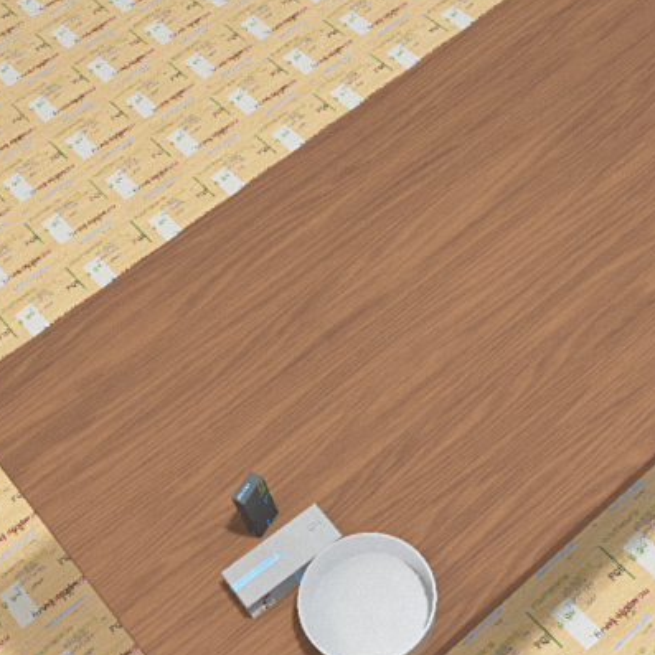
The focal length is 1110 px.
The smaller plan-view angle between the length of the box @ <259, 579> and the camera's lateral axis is 36 deg.
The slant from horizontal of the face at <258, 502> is 90 deg.
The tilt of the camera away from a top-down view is 35 deg.
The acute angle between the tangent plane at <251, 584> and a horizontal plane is 0 deg.
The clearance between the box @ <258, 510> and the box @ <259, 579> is 1.6 cm.
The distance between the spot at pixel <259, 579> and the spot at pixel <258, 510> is 5.9 cm.
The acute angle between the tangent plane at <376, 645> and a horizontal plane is 0 deg.
